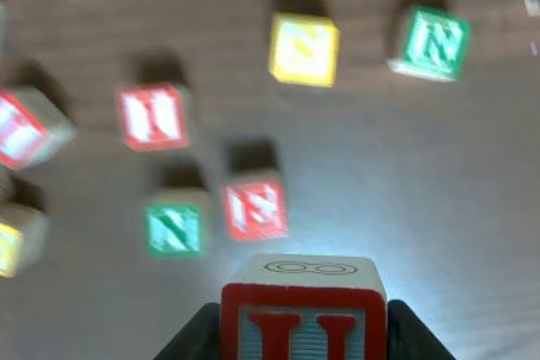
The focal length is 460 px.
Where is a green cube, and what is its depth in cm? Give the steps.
Pixel: (436, 34)
Edges: (421, 77), (442, 11)
Span in the image = sqrt((442 - 421)^2 + (77 - 11)^2) = 69 px
Actual span ≈ 3.3 cm
Depth = focal length * actual span / span in the image = 460 * 3.3 / 69 = 22.0 cm
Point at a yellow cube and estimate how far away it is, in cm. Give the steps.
Pixel: (306, 34)
Edges: (300, 84), (307, 16)
Span in the image = sqrt((307 - 300)^2 + (84 - 16)^2) = 68 px
Actual span ≈ 3.4 cm
Depth = focal length * actual span / span in the image = 460 * 3.4 / 68 = 23.0 cm
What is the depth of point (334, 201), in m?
0.275
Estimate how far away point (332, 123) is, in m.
0.266
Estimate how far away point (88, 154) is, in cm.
26.7
